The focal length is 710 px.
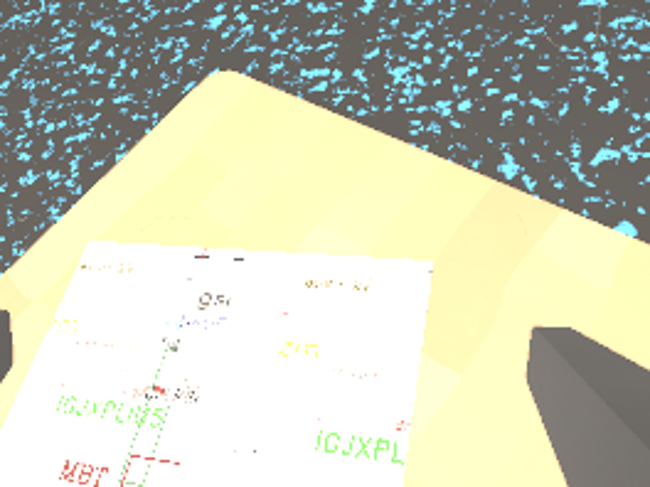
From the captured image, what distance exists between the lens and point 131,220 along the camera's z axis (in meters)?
0.433

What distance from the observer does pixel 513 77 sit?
42.7cm

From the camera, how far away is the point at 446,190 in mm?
389

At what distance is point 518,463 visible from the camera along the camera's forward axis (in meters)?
0.305

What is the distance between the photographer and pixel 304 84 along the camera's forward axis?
18.39 inches
